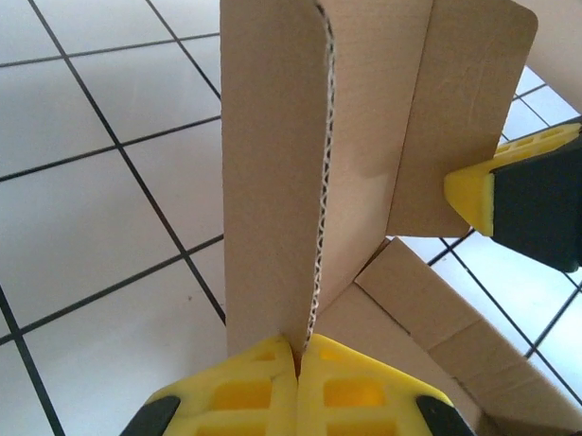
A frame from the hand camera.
Prompt: Tell me how far into the scene the point at (231, 165) sits, measured from the camera. Round it.
Response: Somewhere near 0.09 metres.

Prompt: Estimate how far from the lens the point at (385, 429) is. Round it.
Response: Somewhere near 0.06 metres.

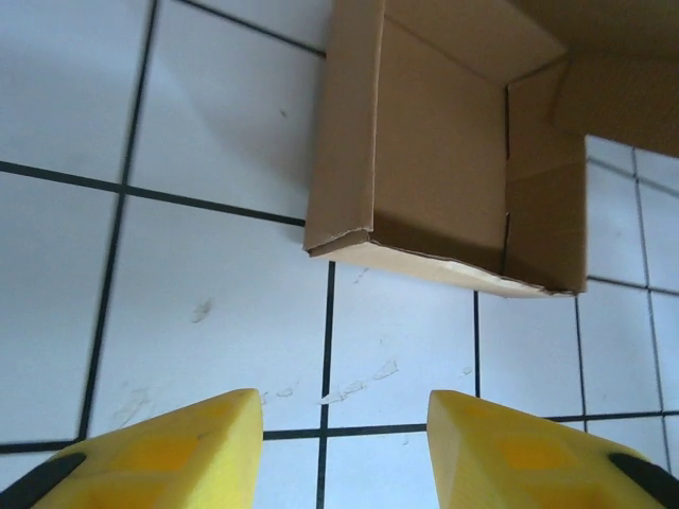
Prompt: Tell me how far into the scene the point at (593, 99) sits, measured from the camera. Round it.
Response: Somewhere near 0.25 metres.

Prompt: Estimate how far from the lens the point at (243, 189) is. Round it.
Response: Somewhere near 0.20 metres.

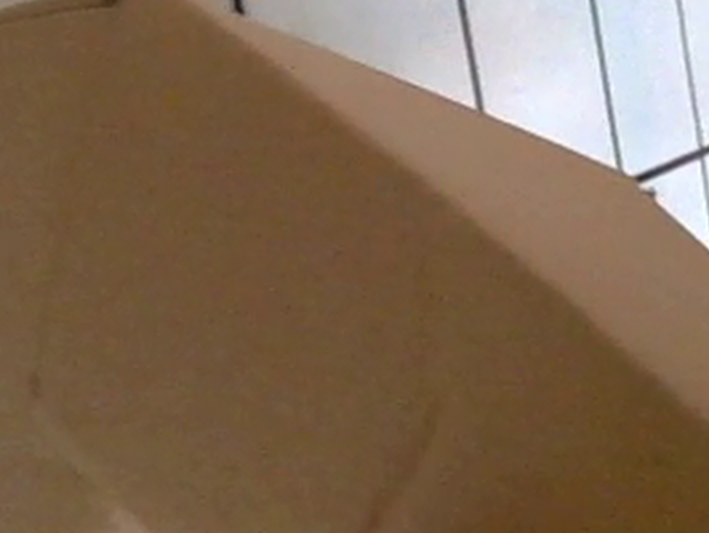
Prompt: Tell me how far into the scene the point at (27, 505) sits, measured from the camera. Round it.
Response: Somewhere near 0.12 metres.

Prompt: Estimate how far from the lens the point at (121, 302) is. Round it.
Response: Somewhere near 0.11 metres.

